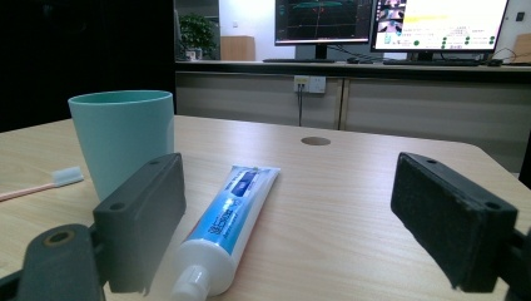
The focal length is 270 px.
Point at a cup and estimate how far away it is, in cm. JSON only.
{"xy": [122, 118], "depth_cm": 21.5}
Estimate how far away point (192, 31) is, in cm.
224.3
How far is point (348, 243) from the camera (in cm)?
20.9
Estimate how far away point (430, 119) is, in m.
1.335
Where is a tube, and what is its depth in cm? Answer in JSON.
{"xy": [211, 248], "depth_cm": 15.1}
